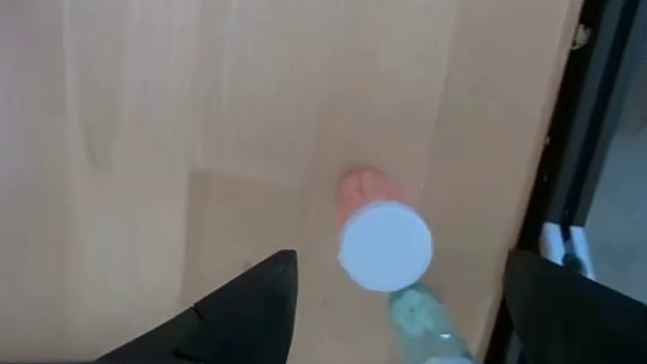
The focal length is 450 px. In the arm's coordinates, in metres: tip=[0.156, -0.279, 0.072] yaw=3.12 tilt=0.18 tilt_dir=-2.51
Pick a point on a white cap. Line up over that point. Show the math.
White cap: at (385, 258)
Going straight down, the gripper lands at: (384, 248)
Error right in the picture ≈ 0.000 m
Error up in the picture ≈ -0.003 m
Picture right, in the arm's axes = (cos(yaw), sin(yaw)) = (cos(3.12), sin(3.12)) = (-1.000, 0.022)
Picture up, in the arm's axes = (-sin(yaw), cos(yaw)) = (-0.022, -1.000)
Move = error right × picture right + error up × picture up = 0.000 × (-1.000, 0.022) + (-0.003) × (-0.022, -1.000) = (0.000, 0.003) m
Target = tip + move = (0.156, -0.279) + (0.000, 0.003) = (0.156, -0.276) m
Length of the move = √(0.000² + 0.003²) = 0.003 m
Lined up already (within 0.02 m)? 0.003 < 0.02, so yes
